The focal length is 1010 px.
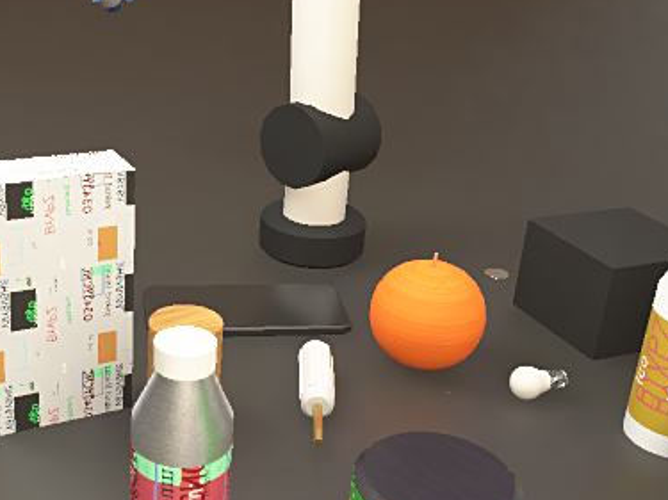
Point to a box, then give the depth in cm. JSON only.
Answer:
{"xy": [54, 287], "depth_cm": 60.1}

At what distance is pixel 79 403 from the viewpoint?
0.642m

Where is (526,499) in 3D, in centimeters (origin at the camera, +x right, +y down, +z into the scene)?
(11.5, 15.1, 62.1)

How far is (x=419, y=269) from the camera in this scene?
732mm

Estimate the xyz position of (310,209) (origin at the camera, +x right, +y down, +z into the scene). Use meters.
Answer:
(-0.021, -0.036, 0.897)

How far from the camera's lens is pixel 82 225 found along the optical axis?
595 millimetres

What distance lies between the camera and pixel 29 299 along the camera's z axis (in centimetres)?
59.5

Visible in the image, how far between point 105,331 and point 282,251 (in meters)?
0.288

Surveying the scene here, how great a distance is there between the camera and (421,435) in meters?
0.473

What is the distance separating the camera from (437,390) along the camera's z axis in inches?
28.68

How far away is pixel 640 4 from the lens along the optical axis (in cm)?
248.9

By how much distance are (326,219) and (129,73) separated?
69.2cm

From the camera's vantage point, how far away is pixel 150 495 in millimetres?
486

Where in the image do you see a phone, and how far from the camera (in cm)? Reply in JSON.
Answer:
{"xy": [259, 306], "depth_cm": 80.4}
